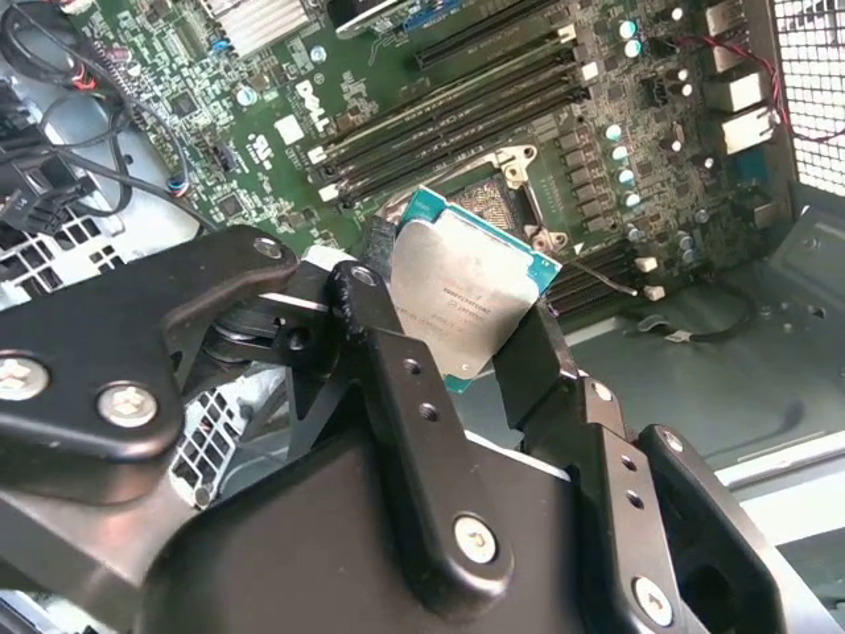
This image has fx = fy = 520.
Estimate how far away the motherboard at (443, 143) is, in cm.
28.1
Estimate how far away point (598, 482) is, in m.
0.087
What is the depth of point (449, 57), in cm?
27.6
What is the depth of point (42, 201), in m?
0.226
